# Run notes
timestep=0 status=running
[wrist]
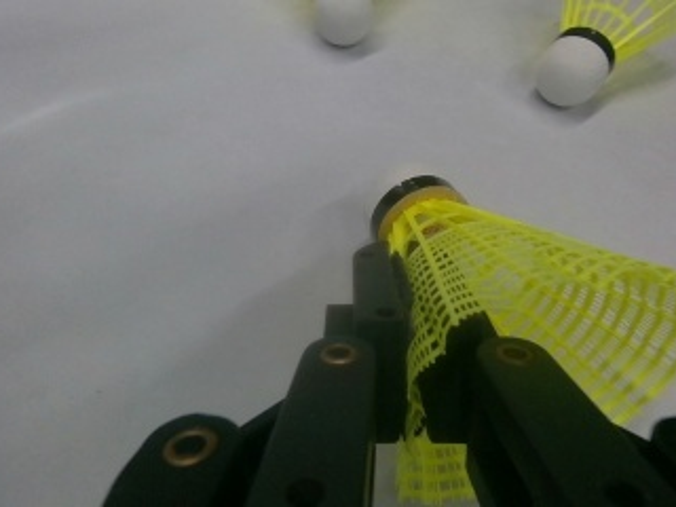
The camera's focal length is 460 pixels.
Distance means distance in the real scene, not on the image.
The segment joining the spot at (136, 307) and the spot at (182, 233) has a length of 27 millimetres.
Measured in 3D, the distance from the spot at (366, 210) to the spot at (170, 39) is 128 millimetres.
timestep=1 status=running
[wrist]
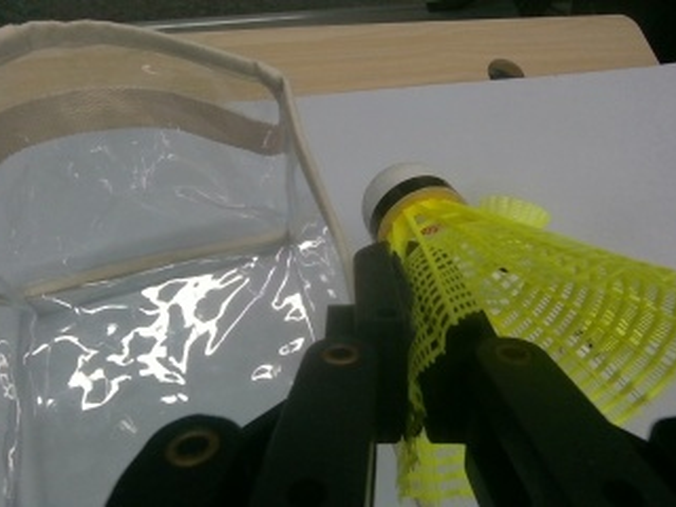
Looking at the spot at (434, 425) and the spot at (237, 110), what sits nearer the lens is the spot at (434, 425).
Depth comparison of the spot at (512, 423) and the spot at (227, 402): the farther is the spot at (227, 402).
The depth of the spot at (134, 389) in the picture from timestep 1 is 337 millimetres.
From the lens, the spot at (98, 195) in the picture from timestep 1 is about 298 millimetres away.
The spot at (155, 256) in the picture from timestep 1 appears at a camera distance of 361 millimetres.
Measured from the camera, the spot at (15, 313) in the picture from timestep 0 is 127 millimetres away.
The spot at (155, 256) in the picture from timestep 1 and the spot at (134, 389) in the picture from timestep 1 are 100 millimetres apart.
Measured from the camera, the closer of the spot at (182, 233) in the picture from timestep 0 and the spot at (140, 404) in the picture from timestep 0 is the spot at (140, 404) in the picture from timestep 0.
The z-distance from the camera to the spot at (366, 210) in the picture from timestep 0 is 154 millimetres.
